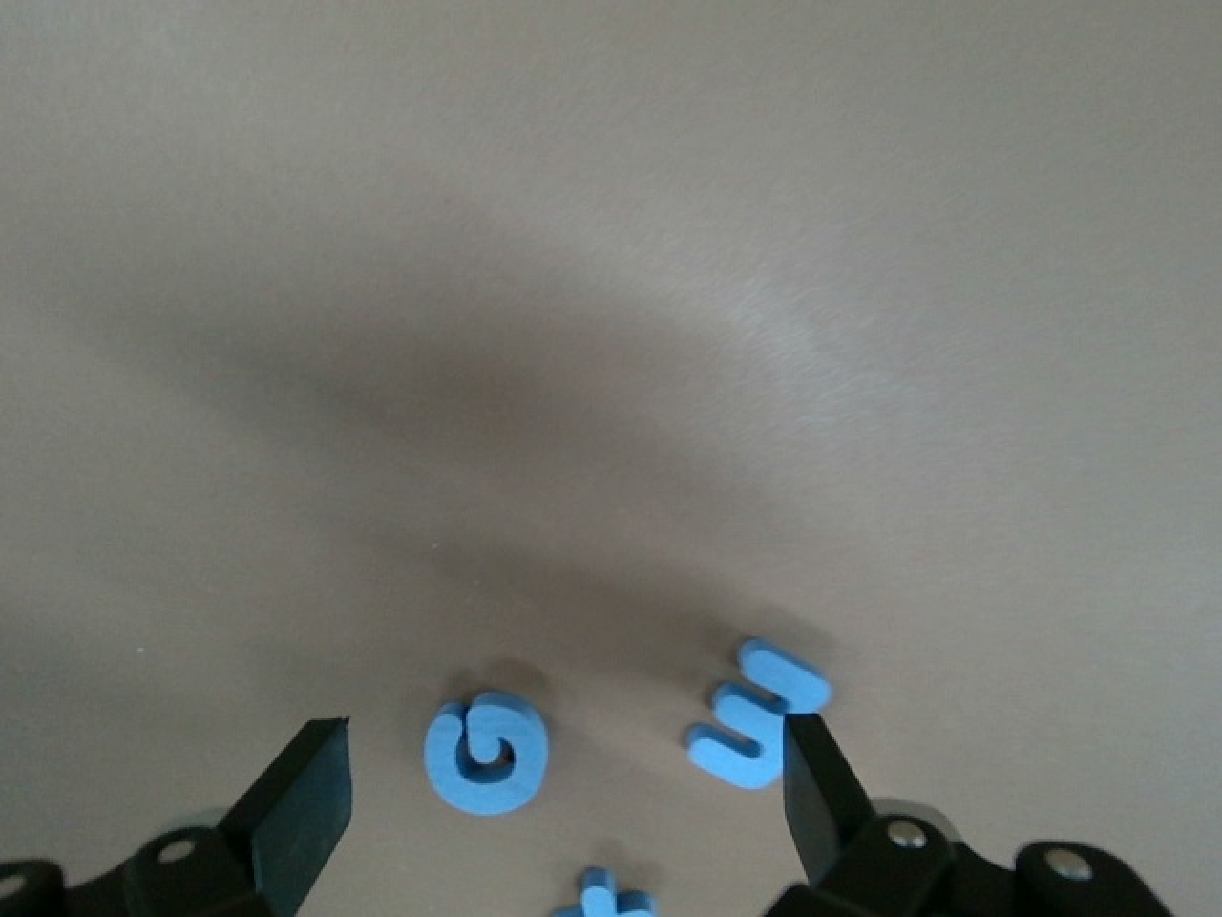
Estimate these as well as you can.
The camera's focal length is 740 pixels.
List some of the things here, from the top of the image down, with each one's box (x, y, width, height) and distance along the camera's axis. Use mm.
1. blue number: [685, 638, 147, 151], 189 mm
2. blue number: [424, 692, 124, 124], 191 mm

